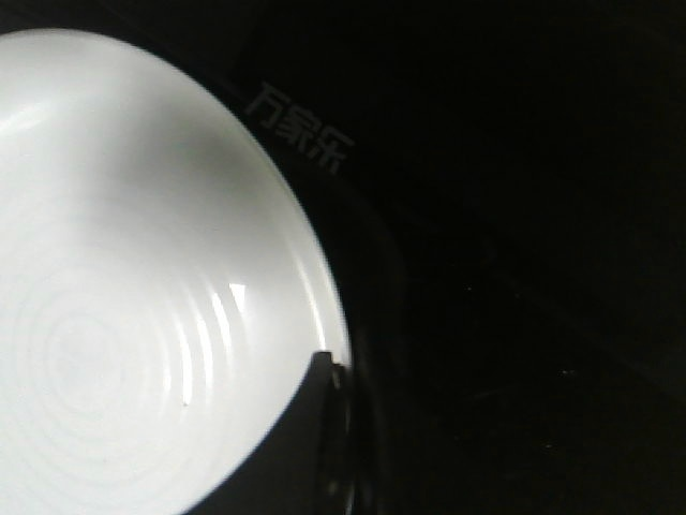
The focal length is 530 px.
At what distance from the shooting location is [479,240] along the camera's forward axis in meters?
0.187

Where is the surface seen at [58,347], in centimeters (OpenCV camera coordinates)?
(-7.6, 2.8, 14.4)

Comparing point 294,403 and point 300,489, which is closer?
point 300,489

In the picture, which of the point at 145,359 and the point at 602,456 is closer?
the point at 145,359

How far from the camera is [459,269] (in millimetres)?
173

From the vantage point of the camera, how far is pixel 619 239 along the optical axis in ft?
0.592

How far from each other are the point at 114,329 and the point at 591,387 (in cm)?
14.7

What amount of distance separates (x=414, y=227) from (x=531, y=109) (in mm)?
57

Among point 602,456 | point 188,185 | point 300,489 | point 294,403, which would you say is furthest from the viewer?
point 602,456

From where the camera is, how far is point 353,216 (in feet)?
0.559

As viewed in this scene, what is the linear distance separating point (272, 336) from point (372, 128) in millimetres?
94

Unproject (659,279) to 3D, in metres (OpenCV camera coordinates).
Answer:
(0.107, 0.011, 0.178)

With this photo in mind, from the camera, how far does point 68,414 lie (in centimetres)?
14.3

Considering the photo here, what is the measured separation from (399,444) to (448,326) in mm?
115

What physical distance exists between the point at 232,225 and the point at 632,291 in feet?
0.439

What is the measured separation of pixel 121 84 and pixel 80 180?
0.101ft

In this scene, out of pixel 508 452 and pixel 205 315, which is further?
pixel 508 452

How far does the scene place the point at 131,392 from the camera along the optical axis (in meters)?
0.141

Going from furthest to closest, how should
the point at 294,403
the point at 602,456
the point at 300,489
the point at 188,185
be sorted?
the point at 602,456, the point at 188,185, the point at 294,403, the point at 300,489

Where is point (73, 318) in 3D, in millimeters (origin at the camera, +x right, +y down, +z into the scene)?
(-72, 20, 144)

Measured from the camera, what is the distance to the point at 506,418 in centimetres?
17.1

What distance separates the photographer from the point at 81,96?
0.134 meters

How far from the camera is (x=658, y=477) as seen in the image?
0.582ft
